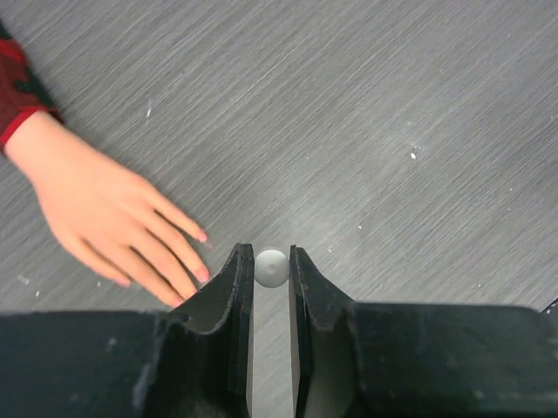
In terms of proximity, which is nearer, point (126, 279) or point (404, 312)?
point (404, 312)

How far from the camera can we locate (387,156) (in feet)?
1.008

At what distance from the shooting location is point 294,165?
305 millimetres

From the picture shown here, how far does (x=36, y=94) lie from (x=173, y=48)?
11.7 cm

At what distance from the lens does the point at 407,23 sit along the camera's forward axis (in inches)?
11.99

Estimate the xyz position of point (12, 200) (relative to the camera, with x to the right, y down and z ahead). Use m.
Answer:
(-0.237, -0.009, 0.300)

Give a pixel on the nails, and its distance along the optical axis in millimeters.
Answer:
(202, 275), 297 millimeters

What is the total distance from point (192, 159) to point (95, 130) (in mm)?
89

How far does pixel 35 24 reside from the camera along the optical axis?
29.7 cm

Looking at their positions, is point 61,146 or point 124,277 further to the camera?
point 124,277

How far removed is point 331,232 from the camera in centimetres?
30.7

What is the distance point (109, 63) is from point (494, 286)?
402mm

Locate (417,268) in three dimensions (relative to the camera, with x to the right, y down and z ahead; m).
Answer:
(0.125, 0.053, 0.311)

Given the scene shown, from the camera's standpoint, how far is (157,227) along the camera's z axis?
0.929 ft

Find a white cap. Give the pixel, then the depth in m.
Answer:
(271, 267), 0.127 m

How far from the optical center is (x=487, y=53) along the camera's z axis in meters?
0.307

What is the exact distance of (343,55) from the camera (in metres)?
0.304

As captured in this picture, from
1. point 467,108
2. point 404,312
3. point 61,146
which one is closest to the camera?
point 404,312

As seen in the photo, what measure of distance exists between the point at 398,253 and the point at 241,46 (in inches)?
9.16
